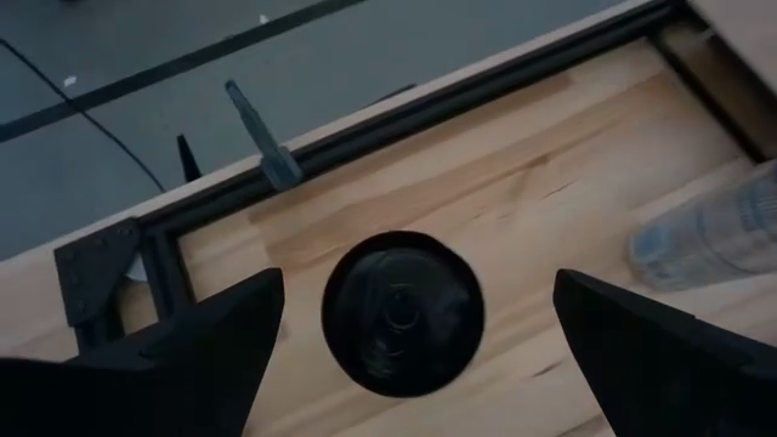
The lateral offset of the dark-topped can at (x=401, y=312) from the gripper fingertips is 0.7 cm to the left.
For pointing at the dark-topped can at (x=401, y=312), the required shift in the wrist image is down.
